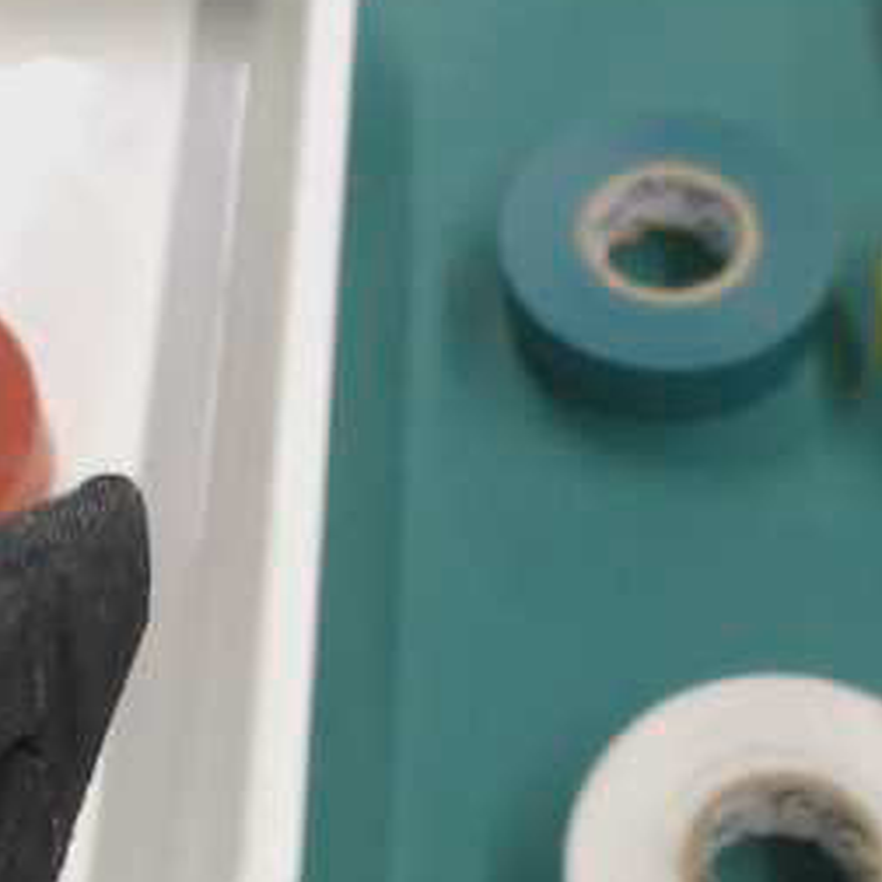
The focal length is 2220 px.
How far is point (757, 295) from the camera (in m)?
0.458
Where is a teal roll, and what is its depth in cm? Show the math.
Location: (666, 246)
Endpoints: (502, 266), (831, 266)
Apparent span = 831 - 502 = 329 px
True span: about 6.8 cm
Distance from the camera = focal length * true span / apparent span = 2220 * 6.8 / 329 = 45.9 cm
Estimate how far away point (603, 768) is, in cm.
39.6
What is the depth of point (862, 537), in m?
0.449
